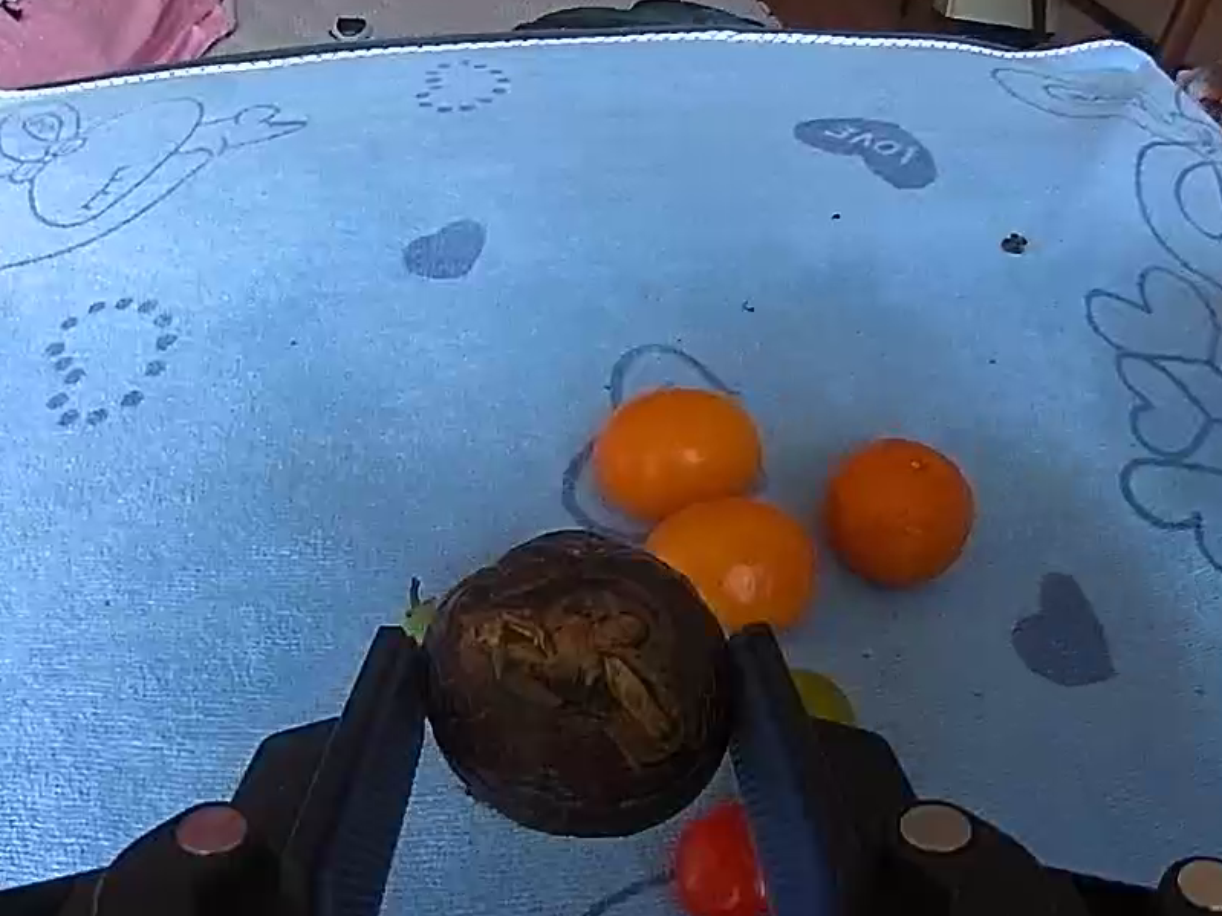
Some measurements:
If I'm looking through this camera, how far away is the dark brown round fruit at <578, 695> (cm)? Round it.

11 cm

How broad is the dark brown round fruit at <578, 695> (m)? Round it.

0.04 m

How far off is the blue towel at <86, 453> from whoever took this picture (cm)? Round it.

26 cm

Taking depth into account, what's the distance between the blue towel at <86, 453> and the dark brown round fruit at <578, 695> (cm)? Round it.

22 cm

